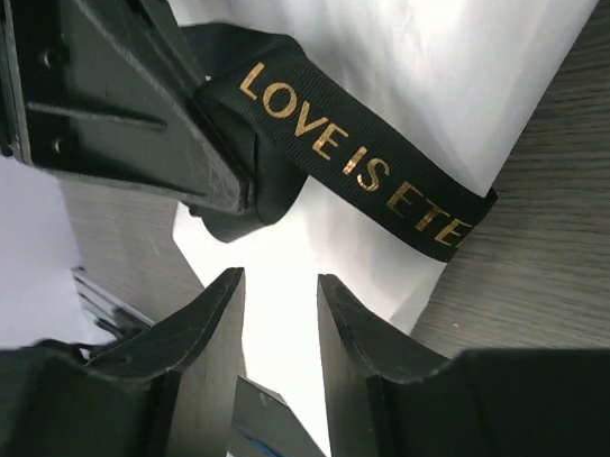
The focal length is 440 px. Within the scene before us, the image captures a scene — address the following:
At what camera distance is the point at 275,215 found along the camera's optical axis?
0.489 ft

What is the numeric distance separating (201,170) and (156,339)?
0.07 m

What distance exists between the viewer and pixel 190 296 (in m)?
0.39

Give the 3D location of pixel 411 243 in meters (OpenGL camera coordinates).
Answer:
(0.034, -0.005, -0.141)

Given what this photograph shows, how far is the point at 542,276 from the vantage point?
0.16 meters

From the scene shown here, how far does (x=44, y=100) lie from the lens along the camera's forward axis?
0.14 meters

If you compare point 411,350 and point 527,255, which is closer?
point 411,350

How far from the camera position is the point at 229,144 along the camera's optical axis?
0.14 meters

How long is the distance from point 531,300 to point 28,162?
0.611 feet

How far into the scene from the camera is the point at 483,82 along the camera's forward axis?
0.400ft

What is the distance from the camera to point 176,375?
0.208 feet

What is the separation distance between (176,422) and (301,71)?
0.10m

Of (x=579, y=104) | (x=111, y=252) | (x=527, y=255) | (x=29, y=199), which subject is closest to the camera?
(x=579, y=104)

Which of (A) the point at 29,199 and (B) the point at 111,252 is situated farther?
(A) the point at 29,199

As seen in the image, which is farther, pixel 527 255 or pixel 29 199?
pixel 29 199

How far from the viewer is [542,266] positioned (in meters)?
0.15

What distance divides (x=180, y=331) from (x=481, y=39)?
0.10 m

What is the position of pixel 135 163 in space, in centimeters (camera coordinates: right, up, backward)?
(-6.0, 2.3, -15.2)

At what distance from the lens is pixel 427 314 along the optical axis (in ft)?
0.65

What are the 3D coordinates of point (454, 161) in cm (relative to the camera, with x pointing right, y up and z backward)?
(4.6, 2.1, -13.6)

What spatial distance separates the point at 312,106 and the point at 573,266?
3.96 inches

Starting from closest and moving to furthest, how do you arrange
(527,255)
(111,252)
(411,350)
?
(411,350), (527,255), (111,252)

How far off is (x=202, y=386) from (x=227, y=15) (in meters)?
0.16
